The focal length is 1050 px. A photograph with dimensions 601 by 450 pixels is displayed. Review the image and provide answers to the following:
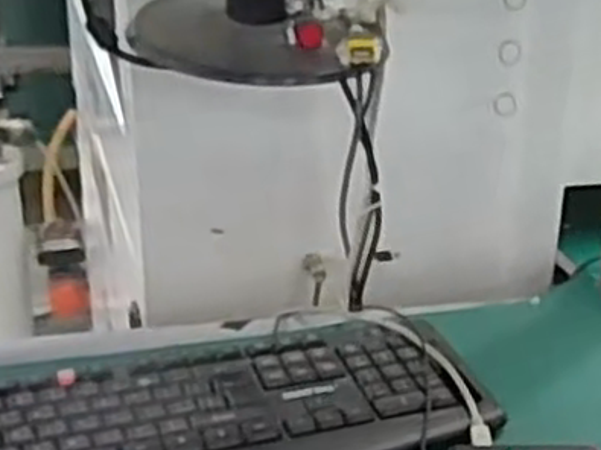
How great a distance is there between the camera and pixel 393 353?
75.6 centimetres

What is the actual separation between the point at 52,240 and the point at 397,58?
1.247 metres

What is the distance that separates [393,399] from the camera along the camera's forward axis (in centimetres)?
70.6

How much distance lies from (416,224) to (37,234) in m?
1.274

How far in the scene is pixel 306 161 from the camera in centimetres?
97.3

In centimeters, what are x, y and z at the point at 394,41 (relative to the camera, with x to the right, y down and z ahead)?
(8.5, -16.3, 95.1)

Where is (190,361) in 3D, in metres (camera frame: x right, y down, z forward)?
(-0.073, 0.094, 0.750)

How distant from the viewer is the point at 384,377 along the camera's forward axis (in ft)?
2.382

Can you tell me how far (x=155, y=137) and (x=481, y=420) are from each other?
402mm

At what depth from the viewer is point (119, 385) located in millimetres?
719

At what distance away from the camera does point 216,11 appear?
28.89 inches

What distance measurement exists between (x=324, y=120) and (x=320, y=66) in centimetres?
27.4

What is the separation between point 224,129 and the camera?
95.3 centimetres

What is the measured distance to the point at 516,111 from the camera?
3.257 ft

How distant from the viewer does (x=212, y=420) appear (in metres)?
0.684

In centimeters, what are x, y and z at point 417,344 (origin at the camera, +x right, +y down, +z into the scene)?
(8.4, 8.6, 75.8)
